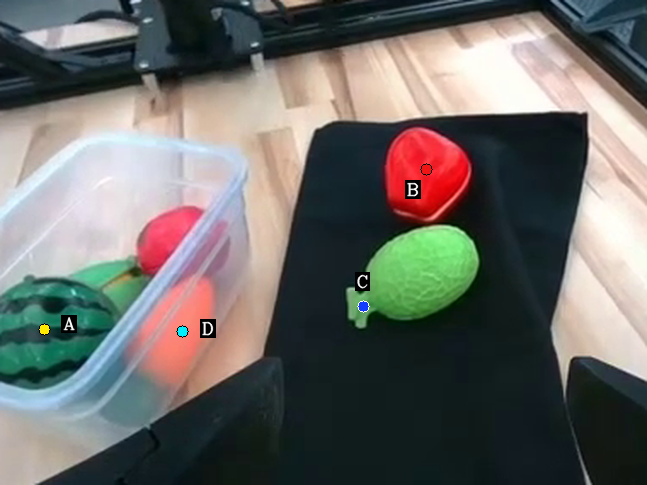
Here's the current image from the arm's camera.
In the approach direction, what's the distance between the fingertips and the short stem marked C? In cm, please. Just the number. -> 19.7
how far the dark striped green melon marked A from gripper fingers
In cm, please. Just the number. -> 21.0
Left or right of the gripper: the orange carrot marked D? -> left
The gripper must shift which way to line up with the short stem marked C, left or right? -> left
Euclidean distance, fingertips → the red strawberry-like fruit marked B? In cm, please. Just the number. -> 26.8
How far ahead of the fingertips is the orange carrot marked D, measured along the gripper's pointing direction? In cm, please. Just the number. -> 16.7
